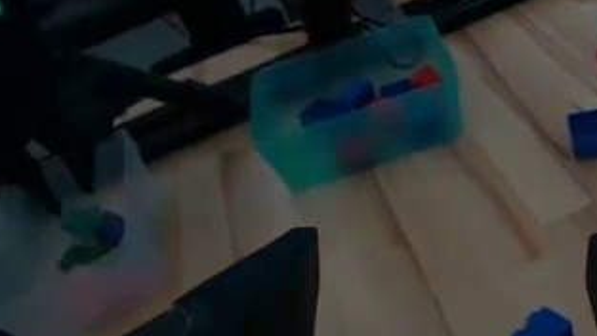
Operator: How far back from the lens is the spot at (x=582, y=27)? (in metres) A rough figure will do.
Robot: 0.59
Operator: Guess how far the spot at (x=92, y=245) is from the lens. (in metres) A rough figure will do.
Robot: 0.57
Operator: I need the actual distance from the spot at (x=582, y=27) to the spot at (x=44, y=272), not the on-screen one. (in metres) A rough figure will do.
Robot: 0.57
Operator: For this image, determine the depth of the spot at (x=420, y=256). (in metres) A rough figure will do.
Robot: 0.46
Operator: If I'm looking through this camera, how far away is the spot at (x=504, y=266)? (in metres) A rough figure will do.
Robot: 0.42
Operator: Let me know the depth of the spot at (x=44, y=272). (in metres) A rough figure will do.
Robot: 0.61
